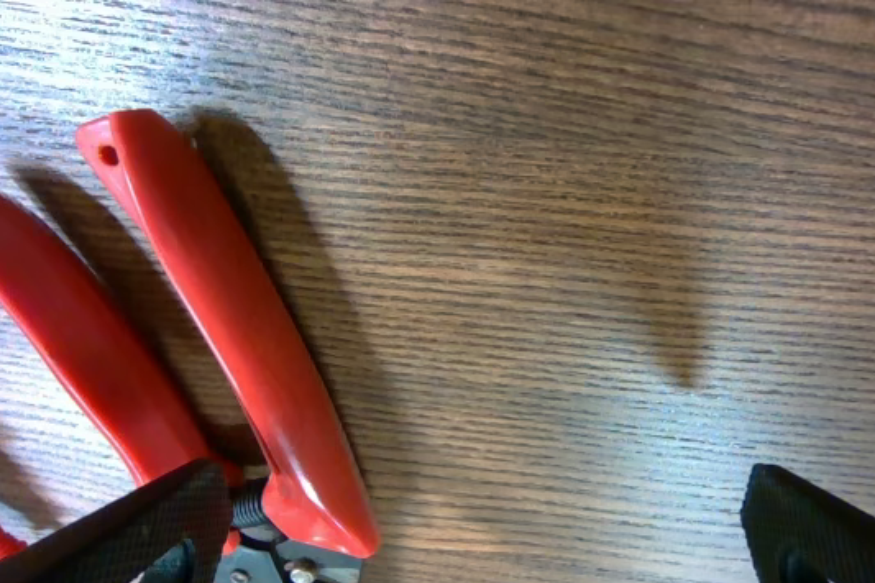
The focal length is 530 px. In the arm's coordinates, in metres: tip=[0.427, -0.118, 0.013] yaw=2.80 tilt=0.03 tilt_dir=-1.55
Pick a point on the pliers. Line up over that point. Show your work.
Pliers: at (307, 503)
Going straight down, the gripper lands at: (488, 411)
Offset right in the picture ≈ -0.036 m
Offset up in the picture ≈ -0.012 m
Picture right, in the arm's axes = (cos(yaw), sin(yaw)) = (cos(2.80), sin(2.80)) = (-0.942, 0.335)
Picture up, in the arm's axes = (-sin(yaw), cos(yaw)) = (-0.335, -0.942)
Move = offset right × picture right + offset up × picture up = -0.036 × (-0.942, 0.335) + (-0.012) × (-0.335, -0.942) = (0.038, -0.001) m
Goal = tip + move = (0.427, -0.118) + (0.038, -0.001) = (0.465, -0.119) m
Length of the move = √(0.038² + (-0.001)²) = 0.038 m
Lined up before moving (within 0.02 m)? 0.038 ≥ 0.02, so no
